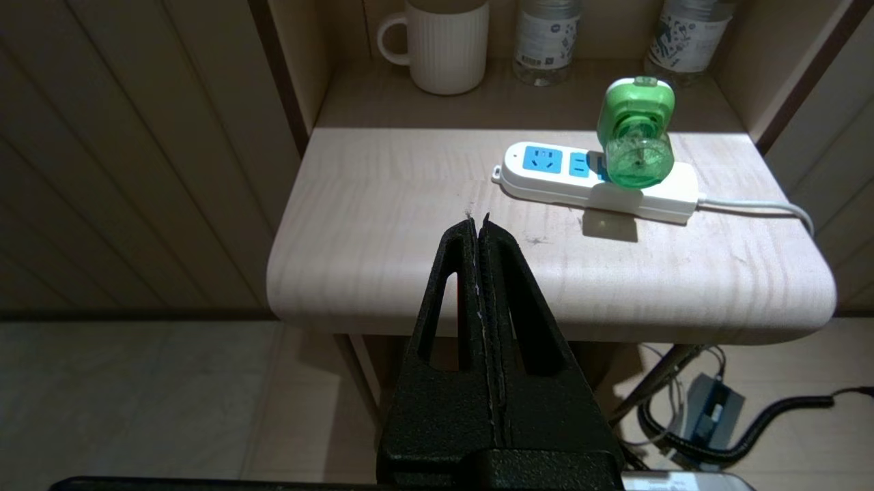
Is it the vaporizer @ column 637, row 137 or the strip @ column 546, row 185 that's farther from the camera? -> The strip.
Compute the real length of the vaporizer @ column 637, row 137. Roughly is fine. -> Around 8 cm.
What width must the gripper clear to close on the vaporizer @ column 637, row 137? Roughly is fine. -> Around 5 cm.
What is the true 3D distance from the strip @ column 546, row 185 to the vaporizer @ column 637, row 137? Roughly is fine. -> Around 9 cm.
